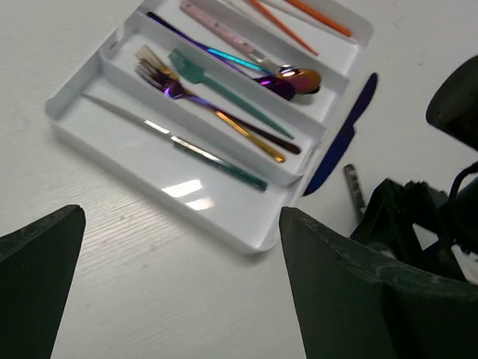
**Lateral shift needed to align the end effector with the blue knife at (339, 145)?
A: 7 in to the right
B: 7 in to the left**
A

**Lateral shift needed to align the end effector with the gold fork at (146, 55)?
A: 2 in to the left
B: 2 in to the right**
A

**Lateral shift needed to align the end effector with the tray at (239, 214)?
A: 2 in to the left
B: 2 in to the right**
B

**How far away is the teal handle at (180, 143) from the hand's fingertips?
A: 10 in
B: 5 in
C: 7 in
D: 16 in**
A

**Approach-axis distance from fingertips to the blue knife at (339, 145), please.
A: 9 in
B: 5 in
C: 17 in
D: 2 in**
A

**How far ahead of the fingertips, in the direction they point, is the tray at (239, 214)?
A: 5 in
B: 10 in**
A

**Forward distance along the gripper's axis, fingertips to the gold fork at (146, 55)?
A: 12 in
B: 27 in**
A

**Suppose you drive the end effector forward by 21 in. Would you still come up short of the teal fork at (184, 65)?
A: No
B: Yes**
A

